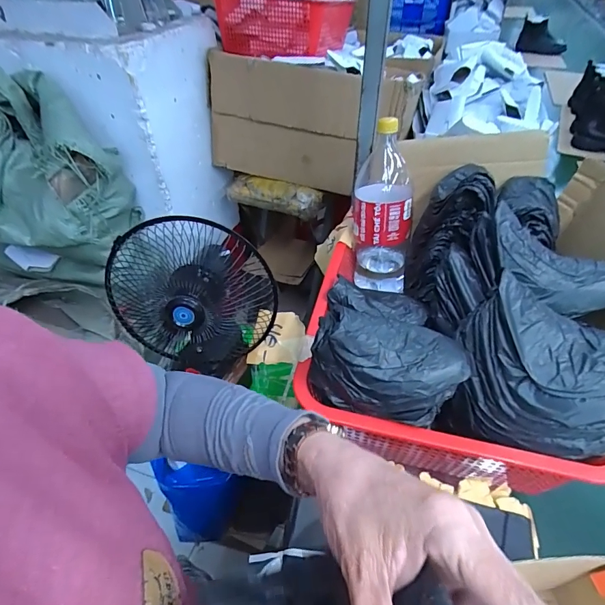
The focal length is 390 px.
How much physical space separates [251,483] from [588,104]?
1.69 metres

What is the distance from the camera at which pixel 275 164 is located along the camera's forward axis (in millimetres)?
1217

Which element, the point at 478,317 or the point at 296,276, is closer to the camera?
the point at 478,317

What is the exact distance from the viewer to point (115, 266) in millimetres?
489

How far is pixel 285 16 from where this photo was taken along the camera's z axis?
3.828ft

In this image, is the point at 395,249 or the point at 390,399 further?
the point at 395,249

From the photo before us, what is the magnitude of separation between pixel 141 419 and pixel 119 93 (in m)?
0.95

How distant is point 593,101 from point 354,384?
161.3 cm

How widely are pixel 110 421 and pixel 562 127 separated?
1.98 metres

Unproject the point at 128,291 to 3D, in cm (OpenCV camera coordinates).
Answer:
(-22.6, -1.5, 51.4)

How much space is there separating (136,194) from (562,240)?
108.3 cm

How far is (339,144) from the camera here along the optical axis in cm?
116.1

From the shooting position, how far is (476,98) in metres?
1.18

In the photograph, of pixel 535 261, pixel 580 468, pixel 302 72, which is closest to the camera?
pixel 580 468

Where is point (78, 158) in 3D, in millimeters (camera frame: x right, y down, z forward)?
(-519, -335, 915)

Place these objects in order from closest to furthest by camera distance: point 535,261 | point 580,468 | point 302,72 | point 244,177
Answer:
point 580,468 → point 535,261 → point 302,72 → point 244,177

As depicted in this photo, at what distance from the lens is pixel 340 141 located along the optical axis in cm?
116.2

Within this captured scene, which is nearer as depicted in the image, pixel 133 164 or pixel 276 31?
pixel 133 164

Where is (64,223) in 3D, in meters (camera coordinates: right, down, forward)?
(-0.584, -0.194, 0.968)

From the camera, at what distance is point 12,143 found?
96.9 centimetres

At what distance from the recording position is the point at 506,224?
0.46 meters

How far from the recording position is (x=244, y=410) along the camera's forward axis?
0.946 feet

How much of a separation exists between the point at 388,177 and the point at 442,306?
0.805 ft
